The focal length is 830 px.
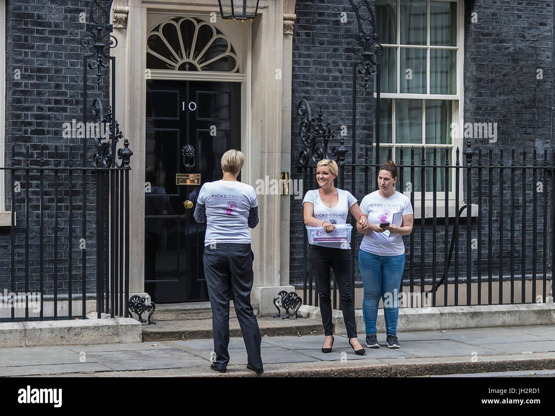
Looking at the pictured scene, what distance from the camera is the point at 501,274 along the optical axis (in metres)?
9.62

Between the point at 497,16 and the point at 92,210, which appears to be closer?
the point at 92,210

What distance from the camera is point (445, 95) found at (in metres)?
11.2

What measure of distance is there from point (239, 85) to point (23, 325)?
13.3 feet

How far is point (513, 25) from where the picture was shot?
11.3 m

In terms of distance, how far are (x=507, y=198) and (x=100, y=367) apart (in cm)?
651

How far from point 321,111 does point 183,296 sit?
113 inches

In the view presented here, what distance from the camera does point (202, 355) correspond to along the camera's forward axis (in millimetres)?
7689

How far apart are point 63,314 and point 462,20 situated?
6.48 m

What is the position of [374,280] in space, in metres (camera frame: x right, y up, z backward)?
(0.95, -0.71, -8.05)

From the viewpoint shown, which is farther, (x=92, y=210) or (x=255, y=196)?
(x=92, y=210)

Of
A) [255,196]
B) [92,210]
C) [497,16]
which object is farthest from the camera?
[497,16]

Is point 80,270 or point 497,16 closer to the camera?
point 80,270

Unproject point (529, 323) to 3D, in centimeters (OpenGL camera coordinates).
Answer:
(300, -137, -983)

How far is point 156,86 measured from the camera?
991cm

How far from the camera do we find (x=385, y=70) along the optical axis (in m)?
11.0

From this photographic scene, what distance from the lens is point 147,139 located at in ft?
32.3

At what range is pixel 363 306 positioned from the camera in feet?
27.0

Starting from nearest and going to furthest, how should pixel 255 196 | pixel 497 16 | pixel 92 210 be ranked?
1. pixel 255 196
2. pixel 92 210
3. pixel 497 16

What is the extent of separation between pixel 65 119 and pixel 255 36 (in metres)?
2.54

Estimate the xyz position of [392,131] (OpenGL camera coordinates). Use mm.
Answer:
(1530, 1019, -10950)

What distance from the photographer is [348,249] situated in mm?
7749

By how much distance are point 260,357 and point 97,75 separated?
382 centimetres
